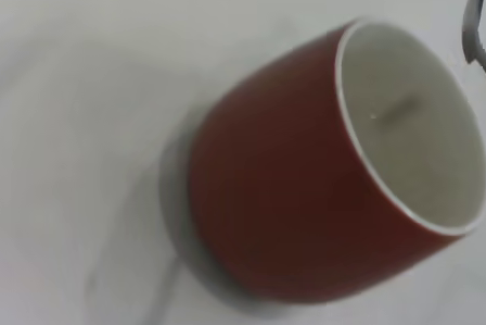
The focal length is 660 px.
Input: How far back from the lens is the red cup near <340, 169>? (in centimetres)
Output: 20.0 centimetres.
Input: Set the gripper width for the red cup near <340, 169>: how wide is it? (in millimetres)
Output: 112 millimetres.
